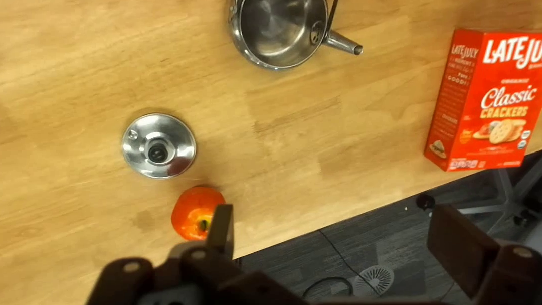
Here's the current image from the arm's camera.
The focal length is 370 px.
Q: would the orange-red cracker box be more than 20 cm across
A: no
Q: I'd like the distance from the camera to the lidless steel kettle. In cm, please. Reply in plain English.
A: It's about 42.7 cm away.
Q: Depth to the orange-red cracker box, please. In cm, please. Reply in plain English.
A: The orange-red cracker box sits about 47.7 cm away.
